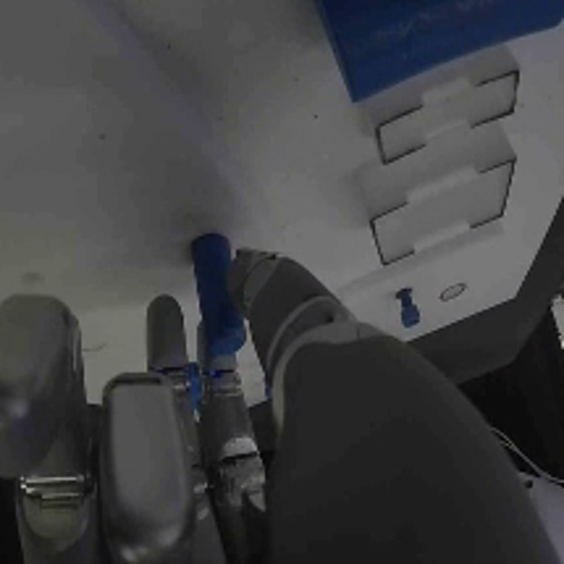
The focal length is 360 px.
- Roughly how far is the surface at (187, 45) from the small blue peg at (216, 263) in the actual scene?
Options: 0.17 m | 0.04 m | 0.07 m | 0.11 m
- 0.07 m
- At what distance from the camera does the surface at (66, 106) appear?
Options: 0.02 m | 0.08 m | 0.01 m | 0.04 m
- 0.08 m
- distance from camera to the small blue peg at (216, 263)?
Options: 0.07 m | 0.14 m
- 0.14 m
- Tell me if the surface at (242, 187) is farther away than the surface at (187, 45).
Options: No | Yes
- Yes
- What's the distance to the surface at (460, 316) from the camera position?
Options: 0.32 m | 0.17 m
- 0.32 m
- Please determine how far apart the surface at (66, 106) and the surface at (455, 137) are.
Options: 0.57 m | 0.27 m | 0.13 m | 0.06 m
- 0.13 m
